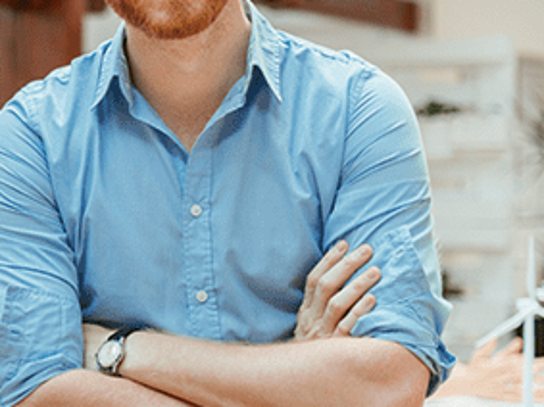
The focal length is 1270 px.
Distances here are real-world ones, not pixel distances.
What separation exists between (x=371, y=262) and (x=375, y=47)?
624cm

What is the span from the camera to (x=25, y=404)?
57.0 inches

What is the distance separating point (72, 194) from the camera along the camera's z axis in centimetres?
150

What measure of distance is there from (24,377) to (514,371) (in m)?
2.39

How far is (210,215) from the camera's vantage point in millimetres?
1473

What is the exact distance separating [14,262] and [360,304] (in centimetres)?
40

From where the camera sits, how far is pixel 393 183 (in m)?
1.49

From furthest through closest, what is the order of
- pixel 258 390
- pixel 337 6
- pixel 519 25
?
pixel 519 25, pixel 337 6, pixel 258 390

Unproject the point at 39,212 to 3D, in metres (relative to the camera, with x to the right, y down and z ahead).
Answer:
(-0.27, 0.01, 1.49)

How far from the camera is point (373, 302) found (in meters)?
1.46

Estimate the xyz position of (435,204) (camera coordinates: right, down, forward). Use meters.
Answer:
(0.94, 0.00, 7.48)

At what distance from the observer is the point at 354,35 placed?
794cm

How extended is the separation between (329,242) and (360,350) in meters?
0.14

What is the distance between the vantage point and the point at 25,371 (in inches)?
56.8

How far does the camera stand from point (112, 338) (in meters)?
1.47

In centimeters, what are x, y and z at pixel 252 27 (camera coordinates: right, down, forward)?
(-2, -21, 154)

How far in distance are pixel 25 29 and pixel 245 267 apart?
155 inches

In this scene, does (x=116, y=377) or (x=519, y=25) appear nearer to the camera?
(x=116, y=377)

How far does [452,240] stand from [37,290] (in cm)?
619

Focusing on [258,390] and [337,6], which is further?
[337,6]

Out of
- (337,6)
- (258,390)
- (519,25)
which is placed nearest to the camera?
(258,390)

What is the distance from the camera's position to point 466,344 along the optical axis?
287 inches

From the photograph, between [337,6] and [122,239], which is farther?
[337,6]
